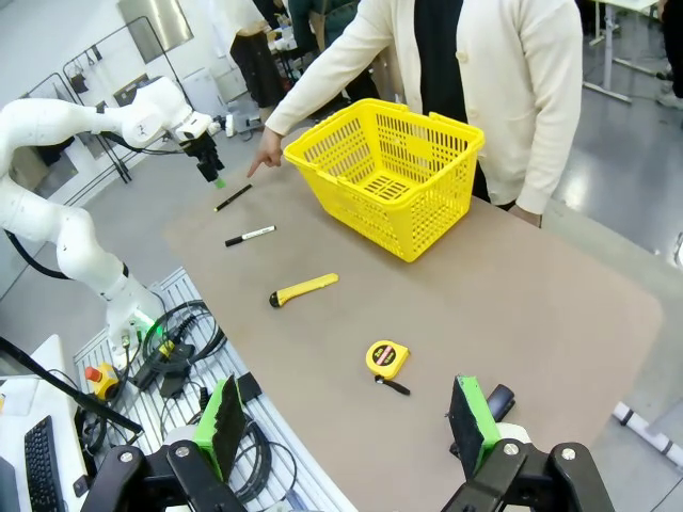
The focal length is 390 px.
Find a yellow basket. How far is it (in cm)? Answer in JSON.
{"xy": [390, 170], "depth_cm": 93.1}
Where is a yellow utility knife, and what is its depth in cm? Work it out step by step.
Location: (279, 298)
Endpoints: (270, 302), (334, 274)
Span in the image = √((334 − 270)² + (302 − 274)²) = 70 px
Physical span ≈ 14.1 cm
Depth = focal length × physical span / span in the image = 390 × 14.1 / 70 = 78.6 cm
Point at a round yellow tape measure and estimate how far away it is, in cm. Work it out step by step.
Location: (385, 357)
Endpoints: (387, 340), (387, 384)
Span in the image = 384 − 340 = 44 px
Physical span ≈ 7.2 cm
Depth = focal length × physical span / span in the image = 390 × 7.2 / 44 = 63.8 cm
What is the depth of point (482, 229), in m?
0.742
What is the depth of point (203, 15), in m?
3.524
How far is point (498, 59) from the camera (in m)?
0.609
